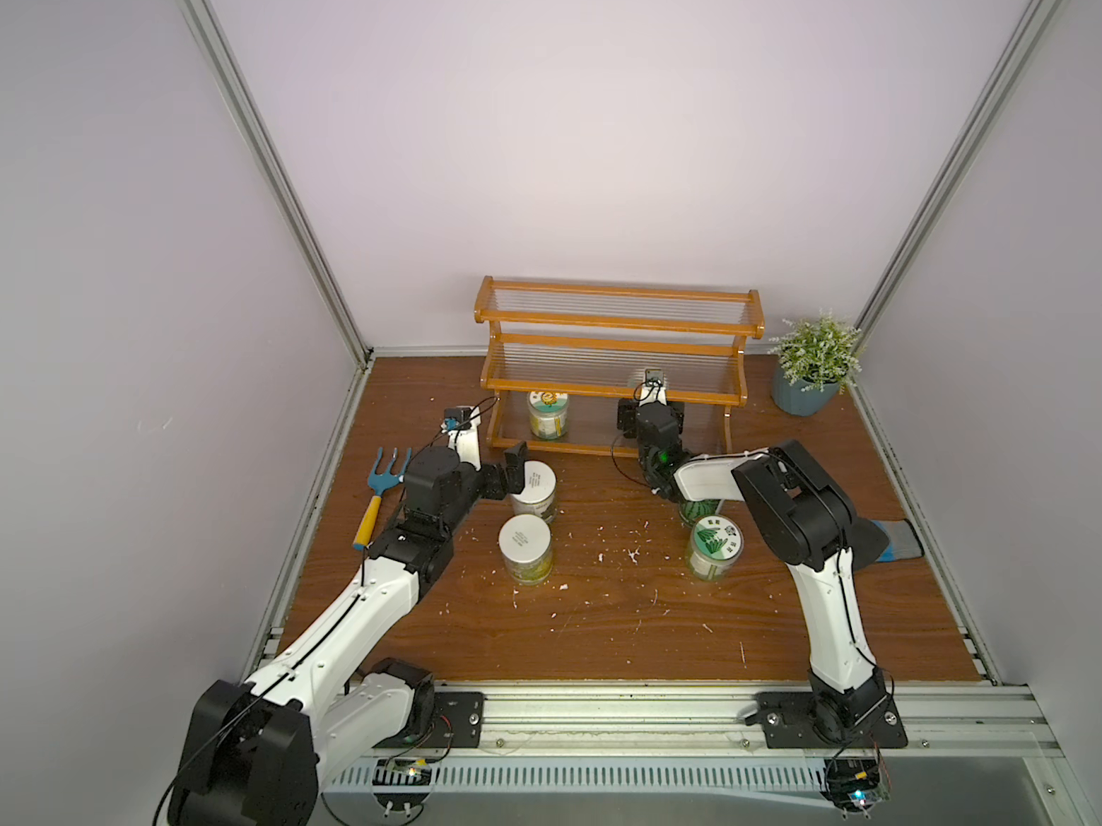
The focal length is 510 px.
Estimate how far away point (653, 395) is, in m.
0.898
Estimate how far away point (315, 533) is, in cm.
96.0
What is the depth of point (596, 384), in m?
0.963
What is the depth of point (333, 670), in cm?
46.2
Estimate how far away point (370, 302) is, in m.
1.169
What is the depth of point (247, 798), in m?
0.393
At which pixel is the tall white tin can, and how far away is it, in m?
(524, 540), 0.826 m
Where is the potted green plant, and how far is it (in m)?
(801, 382), 1.011 m
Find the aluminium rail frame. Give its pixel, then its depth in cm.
(595, 735), 74.2 cm
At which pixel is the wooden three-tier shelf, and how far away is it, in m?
(677, 338), 1.279 m
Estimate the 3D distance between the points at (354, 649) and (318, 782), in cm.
10.3
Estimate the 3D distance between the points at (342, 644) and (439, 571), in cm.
15.6
